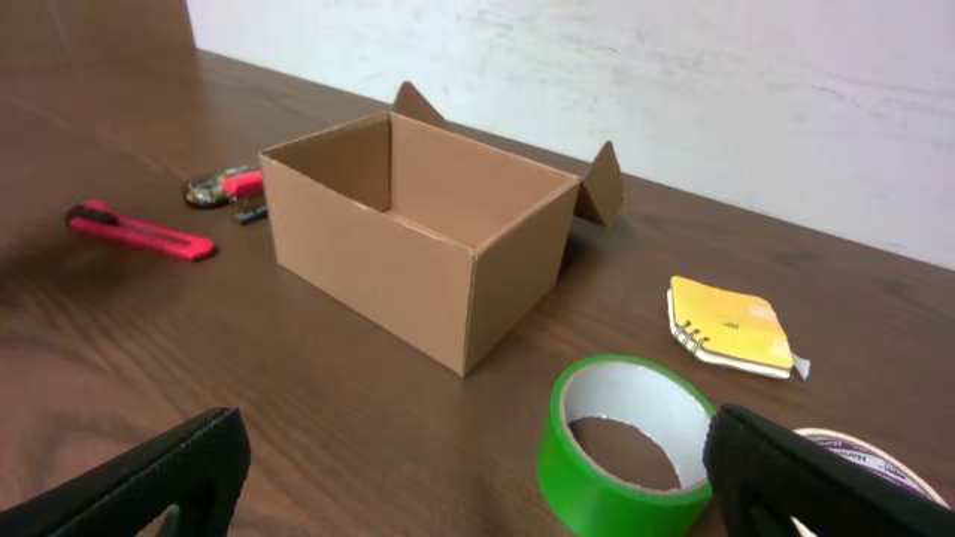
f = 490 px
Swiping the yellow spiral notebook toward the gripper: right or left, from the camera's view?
Left
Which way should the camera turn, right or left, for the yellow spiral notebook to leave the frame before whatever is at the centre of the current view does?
Left
